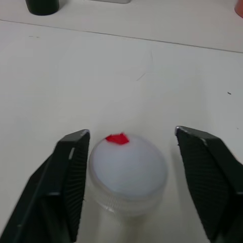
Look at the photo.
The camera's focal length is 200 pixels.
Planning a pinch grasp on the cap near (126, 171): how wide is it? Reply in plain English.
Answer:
The true width of the cap near (126, 171) is 3.6 centimeters.
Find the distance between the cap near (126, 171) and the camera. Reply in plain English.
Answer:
In camera coordinates, the cap near (126, 171) has a depth of 8.8 centimeters.
